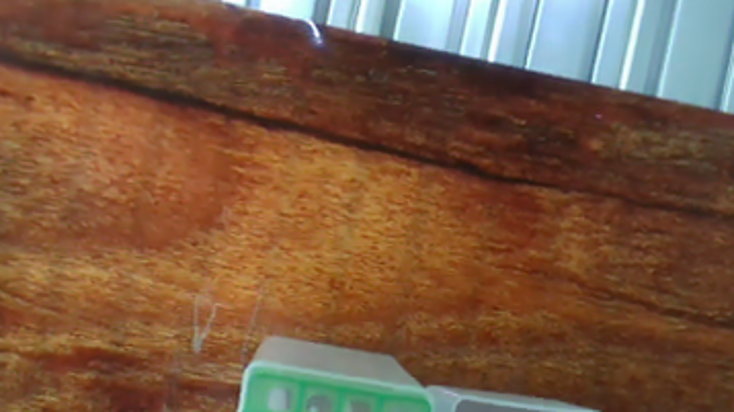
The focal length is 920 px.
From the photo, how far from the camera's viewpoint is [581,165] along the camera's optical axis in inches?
21.82

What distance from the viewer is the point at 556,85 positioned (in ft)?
1.816

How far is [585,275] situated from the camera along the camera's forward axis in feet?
1.817

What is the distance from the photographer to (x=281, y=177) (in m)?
0.541

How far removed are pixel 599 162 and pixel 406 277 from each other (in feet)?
0.436

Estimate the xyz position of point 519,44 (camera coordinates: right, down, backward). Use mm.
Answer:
(90, -95, -555)

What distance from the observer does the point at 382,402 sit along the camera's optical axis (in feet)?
1.343

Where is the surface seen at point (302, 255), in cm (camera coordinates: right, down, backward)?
(-3.8, 2.9, -54.1)

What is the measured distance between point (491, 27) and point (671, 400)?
0.810ft

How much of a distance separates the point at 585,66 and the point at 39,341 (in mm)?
358

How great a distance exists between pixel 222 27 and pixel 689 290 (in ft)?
1.039

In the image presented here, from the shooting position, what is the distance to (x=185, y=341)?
536 mm

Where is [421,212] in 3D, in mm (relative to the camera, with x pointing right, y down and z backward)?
(32, 4, -547)

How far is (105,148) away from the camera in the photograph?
53.4 cm

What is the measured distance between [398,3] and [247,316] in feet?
0.671

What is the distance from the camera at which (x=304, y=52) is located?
0.543 m

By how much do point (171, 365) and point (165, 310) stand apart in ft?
0.107

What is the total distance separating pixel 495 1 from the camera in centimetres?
55.5
